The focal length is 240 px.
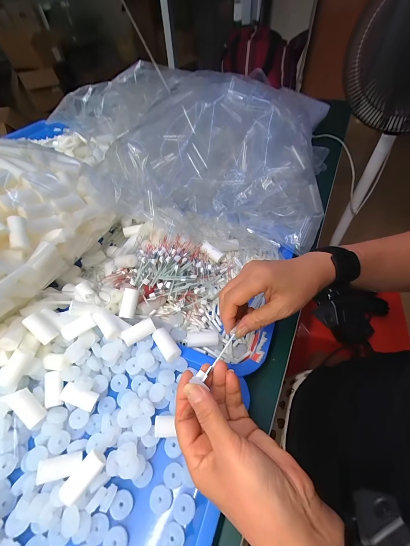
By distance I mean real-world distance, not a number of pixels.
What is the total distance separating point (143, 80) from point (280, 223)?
0.708 metres

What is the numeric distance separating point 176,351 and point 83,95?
2.431ft

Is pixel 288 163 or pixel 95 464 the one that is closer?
pixel 95 464

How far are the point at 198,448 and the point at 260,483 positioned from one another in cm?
5.9

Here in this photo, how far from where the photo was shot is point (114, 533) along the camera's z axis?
8.75 inches

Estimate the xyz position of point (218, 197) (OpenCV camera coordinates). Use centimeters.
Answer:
(2.3, -12.9, 40.5)

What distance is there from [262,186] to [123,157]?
0.818 ft

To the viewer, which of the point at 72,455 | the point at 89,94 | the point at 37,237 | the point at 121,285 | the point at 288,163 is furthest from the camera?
the point at 89,94

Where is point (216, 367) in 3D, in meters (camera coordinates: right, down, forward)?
(0.011, 0.092, 0.231)

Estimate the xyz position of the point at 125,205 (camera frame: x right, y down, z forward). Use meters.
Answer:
(-0.132, -0.113, 0.398)

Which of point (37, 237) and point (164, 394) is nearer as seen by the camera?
point (164, 394)

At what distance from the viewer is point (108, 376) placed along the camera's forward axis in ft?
1.015

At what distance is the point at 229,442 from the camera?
17.9 cm

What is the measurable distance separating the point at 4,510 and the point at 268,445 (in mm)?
268

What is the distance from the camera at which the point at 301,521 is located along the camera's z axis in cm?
15.6

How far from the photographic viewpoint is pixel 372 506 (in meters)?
0.156

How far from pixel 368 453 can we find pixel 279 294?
208 millimetres

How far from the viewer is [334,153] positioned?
2.492 ft

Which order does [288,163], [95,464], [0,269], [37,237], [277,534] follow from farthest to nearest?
[288,163] > [37,237] > [0,269] > [95,464] > [277,534]

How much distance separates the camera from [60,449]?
258mm

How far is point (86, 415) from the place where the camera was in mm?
283

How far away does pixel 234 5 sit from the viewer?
2.254 ft

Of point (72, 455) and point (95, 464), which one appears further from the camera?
point (72, 455)
